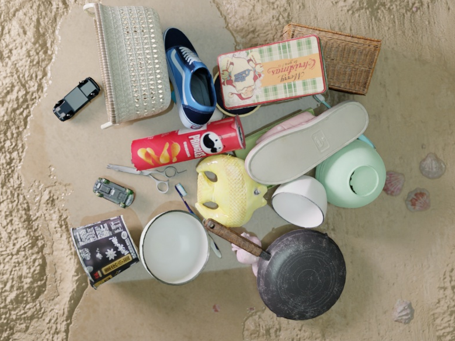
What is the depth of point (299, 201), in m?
1.086
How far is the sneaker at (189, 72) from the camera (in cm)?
107.5
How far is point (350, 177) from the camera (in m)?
1.080
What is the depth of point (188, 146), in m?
1.069
